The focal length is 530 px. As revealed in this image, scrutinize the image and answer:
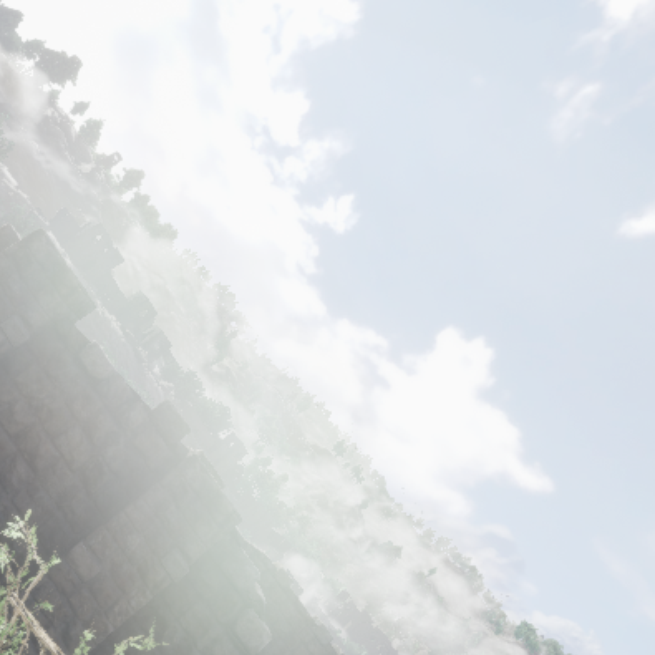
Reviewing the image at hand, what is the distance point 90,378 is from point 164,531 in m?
2.63

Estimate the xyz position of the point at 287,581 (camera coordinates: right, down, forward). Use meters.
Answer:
(-1.49, 8.47, 17.67)

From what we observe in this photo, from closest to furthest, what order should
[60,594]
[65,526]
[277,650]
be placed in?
[60,594] < [65,526] < [277,650]

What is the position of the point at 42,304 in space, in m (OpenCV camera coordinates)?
(-4.41, -0.36, 7.61)

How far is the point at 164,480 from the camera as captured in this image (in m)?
7.84

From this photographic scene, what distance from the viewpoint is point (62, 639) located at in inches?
280

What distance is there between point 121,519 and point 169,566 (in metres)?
1.00

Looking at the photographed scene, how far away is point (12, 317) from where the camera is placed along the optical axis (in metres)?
7.44

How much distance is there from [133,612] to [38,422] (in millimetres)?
3181

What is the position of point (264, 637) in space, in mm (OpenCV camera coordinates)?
(-1072, 4919, 8347)

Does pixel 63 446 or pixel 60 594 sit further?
pixel 63 446

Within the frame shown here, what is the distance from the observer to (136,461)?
319 inches

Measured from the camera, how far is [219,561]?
832cm

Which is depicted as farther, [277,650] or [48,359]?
[277,650]

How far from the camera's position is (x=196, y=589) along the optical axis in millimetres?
8149

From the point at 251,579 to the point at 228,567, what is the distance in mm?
422

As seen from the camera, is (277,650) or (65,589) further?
(277,650)

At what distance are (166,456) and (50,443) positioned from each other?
1800 mm

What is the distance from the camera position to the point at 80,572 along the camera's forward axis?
23.9 feet

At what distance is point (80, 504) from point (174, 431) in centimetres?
180

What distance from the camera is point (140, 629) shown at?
25.6 feet

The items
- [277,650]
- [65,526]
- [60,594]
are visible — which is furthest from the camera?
[277,650]

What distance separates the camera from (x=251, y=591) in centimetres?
842
